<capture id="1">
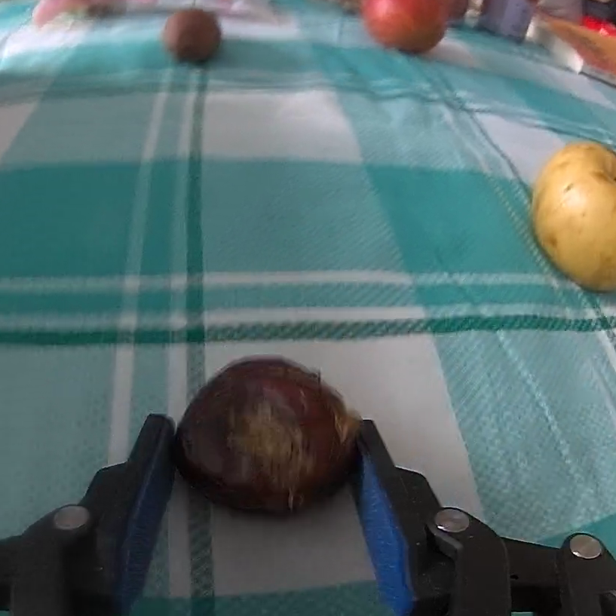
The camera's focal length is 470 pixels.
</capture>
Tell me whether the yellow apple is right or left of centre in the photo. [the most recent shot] right
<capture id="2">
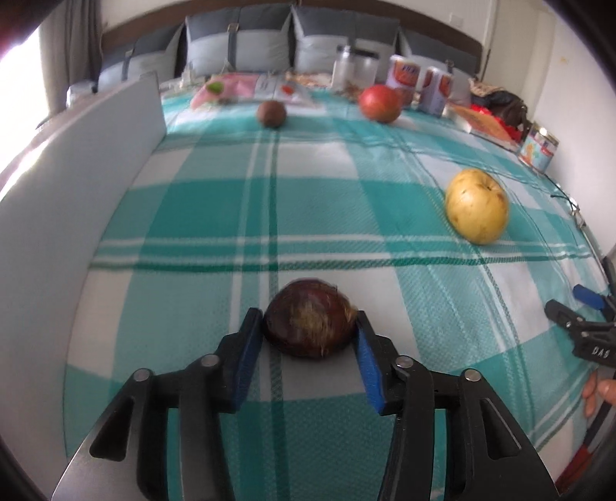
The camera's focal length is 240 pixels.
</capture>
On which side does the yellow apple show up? right
